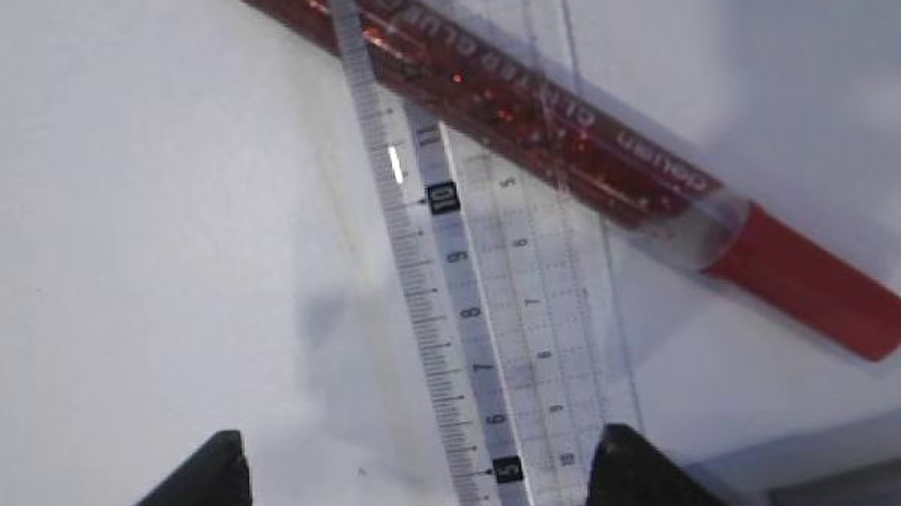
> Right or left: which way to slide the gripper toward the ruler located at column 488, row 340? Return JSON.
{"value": "right"}
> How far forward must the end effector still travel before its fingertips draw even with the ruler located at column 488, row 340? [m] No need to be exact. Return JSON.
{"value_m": 0.01}
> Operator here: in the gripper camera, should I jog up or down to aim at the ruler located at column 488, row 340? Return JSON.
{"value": "up"}
